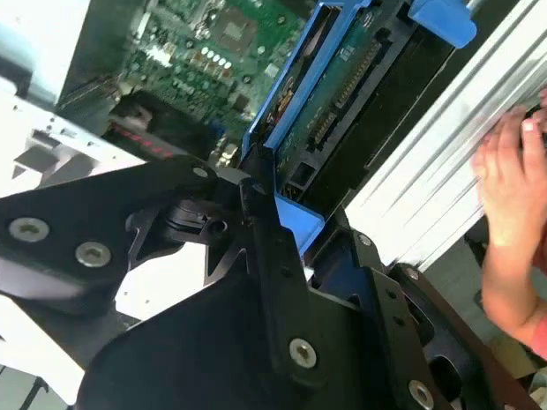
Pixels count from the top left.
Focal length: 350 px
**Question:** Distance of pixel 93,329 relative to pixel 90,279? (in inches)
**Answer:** I'd say 0.4 in.

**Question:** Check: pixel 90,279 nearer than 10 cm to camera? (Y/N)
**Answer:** Y

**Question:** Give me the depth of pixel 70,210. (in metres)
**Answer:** Estimated at 0.072 m.

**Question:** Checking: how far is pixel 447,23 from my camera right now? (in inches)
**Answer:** Around 4.0 in.

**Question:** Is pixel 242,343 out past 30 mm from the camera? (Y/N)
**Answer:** Y

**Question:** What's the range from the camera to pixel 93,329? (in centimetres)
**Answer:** Maybe 6.3 cm.

